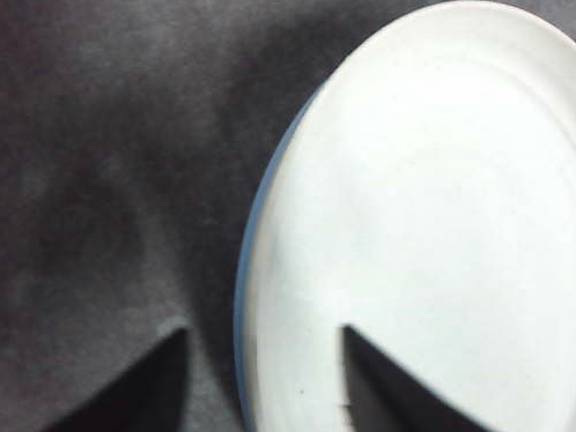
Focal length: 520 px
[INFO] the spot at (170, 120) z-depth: 0.161 m
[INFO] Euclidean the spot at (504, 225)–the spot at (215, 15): 0.137 m
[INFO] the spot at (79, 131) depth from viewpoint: 0.149 m
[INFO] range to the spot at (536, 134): 0.220 m
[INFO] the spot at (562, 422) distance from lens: 0.220 m
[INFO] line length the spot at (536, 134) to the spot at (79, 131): 0.176 m
